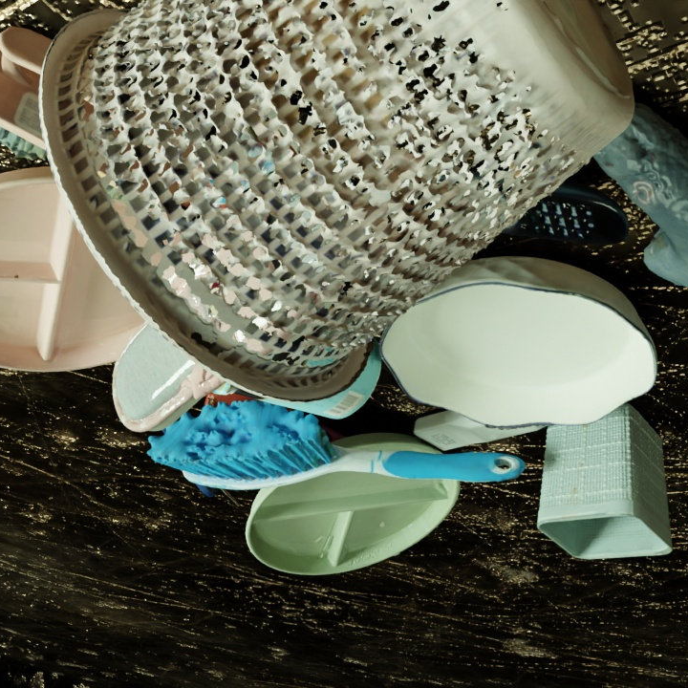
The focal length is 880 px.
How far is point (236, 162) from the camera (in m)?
0.566
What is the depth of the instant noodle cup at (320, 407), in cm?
69.7
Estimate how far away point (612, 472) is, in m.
0.726
